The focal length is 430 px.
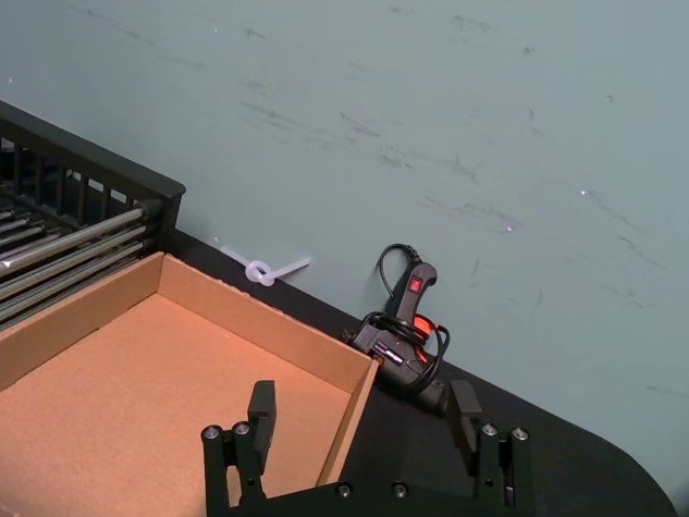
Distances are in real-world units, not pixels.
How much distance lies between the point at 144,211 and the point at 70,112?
9.51 inches

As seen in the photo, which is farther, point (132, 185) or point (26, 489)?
point (132, 185)

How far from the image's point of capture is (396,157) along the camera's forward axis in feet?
1.225

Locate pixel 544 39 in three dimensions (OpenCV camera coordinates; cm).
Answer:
(14.8, -16.2, 31.5)

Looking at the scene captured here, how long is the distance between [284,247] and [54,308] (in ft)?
0.708

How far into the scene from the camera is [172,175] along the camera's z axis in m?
0.454

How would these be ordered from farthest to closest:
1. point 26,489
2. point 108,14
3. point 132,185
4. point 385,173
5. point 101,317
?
point 108,14
point 385,173
point 132,185
point 101,317
point 26,489

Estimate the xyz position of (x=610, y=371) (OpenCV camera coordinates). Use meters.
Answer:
(0.240, 0.103, 0.381)

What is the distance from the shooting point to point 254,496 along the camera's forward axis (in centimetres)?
13.2

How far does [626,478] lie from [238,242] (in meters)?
0.427

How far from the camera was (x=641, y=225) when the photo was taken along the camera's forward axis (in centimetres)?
33.5

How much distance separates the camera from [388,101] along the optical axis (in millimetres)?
361

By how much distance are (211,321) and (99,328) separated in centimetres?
8.3

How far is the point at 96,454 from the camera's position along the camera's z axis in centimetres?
23.3

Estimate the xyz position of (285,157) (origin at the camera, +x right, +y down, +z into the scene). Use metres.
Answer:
(-0.055, -0.095, 0.405)

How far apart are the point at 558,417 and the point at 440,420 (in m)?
0.145

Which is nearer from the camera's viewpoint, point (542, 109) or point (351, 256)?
point (542, 109)

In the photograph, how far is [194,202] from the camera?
45.7cm

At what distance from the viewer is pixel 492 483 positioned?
14.0 centimetres

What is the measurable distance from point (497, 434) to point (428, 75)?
287mm

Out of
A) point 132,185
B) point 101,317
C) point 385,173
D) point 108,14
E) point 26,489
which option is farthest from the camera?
point 108,14

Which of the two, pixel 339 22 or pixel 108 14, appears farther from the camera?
pixel 108 14

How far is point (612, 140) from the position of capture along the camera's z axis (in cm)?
32.2
